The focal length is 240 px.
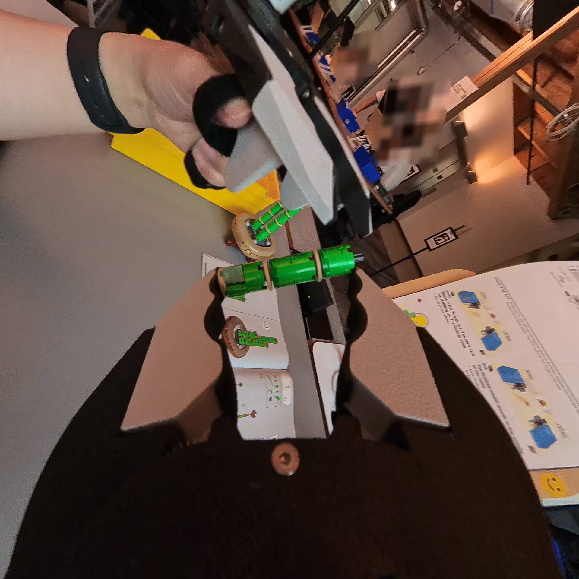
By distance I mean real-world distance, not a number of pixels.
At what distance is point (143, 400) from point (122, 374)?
0.044 feet

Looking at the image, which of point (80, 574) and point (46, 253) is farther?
point (46, 253)

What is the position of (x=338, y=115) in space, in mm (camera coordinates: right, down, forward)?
(503, -1797, 2507)

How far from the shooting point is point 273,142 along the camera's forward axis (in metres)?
0.110

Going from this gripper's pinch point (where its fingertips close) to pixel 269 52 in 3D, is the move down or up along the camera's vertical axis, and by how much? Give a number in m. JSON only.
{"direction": "up", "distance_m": 0.103}

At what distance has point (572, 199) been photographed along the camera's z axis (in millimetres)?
4694

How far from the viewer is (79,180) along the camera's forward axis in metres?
0.322

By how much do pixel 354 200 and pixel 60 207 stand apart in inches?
13.65

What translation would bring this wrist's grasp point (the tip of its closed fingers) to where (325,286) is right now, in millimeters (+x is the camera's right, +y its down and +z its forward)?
(91, 5, 442)

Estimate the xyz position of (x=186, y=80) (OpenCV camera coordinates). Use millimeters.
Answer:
(-64, -131, 152)

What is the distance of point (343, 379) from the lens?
74mm

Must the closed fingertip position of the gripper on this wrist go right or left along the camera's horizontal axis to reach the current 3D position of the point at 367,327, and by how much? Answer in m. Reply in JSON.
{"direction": "right", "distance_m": 0.030}

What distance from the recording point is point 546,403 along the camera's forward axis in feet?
1.118

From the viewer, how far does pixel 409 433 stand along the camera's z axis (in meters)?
0.058

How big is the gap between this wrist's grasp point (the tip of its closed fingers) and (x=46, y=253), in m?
0.286

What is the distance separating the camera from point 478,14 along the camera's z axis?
13.833 feet

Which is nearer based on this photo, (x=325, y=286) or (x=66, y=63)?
(x=66, y=63)

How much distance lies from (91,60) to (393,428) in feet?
0.938

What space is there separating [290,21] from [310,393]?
5260mm

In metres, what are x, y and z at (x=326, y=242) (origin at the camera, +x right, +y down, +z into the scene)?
(0.390, -0.495, 2.565)

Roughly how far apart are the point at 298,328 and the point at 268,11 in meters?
0.472

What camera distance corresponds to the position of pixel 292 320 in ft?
1.762

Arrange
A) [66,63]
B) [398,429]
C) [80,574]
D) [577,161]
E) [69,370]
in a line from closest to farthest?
1. [80,574]
2. [398,429]
3. [66,63]
4. [69,370]
5. [577,161]

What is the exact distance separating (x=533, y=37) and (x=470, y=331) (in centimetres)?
371.2

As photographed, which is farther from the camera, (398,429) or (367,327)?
(367,327)

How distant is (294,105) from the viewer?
110mm

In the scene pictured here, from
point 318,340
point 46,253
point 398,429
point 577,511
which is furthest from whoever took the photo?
point 577,511
